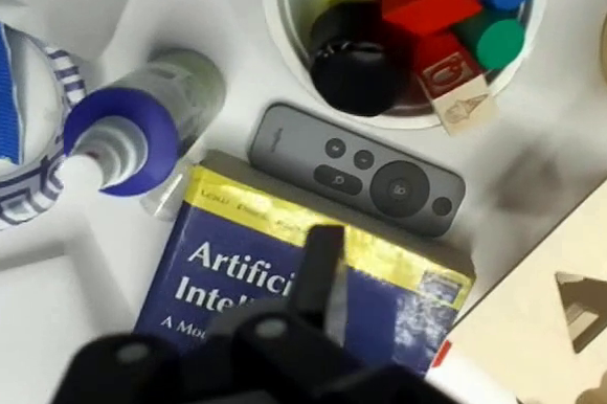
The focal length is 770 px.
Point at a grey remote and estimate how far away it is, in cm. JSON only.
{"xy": [357, 172], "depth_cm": 49.7}
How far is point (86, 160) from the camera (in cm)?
31.5
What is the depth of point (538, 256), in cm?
38.9
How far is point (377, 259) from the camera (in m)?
0.474
